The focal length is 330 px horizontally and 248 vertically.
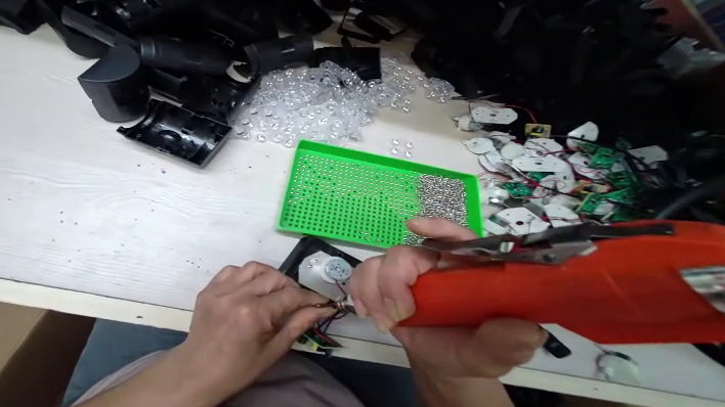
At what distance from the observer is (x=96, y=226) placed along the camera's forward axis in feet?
0.991

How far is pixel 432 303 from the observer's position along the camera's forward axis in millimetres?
198

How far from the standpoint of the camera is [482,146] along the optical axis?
53.2 cm

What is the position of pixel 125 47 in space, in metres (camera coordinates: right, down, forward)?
(-0.237, -0.207, 0.255)

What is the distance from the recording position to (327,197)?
1.337 feet

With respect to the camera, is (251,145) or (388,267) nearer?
(388,267)

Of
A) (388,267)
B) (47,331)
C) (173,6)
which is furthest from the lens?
(47,331)

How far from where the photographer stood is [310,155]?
1.346 ft

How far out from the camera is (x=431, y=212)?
18.09 inches

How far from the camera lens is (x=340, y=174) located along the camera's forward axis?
42.4 cm

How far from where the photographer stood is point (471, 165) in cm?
54.0

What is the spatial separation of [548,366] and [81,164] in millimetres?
599

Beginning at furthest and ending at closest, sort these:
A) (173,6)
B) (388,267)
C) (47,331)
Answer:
(47,331)
(173,6)
(388,267)

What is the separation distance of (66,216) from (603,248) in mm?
413

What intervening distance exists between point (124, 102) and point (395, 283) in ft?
1.175

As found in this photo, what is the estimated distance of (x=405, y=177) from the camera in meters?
0.462

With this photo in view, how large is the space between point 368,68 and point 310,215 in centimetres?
33.4

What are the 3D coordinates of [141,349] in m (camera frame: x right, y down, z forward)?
(-0.264, 0.231, 0.394)

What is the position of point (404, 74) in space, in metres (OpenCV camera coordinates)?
(0.076, -0.296, 0.550)

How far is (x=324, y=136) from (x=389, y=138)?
11.6 cm

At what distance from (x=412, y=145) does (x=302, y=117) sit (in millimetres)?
180

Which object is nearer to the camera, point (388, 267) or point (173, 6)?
point (388, 267)

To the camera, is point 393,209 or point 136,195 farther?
point 393,209
